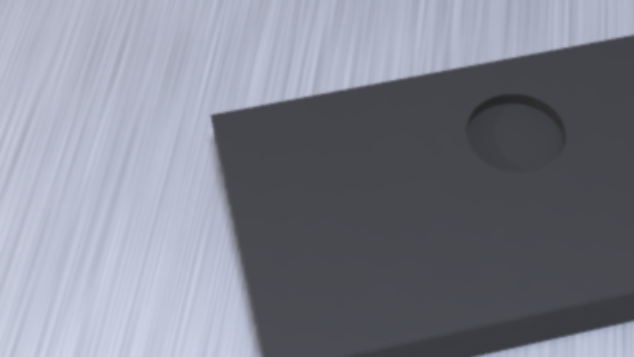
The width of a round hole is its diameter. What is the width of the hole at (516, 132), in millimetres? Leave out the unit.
27
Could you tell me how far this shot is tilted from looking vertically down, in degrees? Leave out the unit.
36
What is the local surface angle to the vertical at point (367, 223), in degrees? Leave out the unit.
90
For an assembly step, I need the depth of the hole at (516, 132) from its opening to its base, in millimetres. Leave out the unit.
4
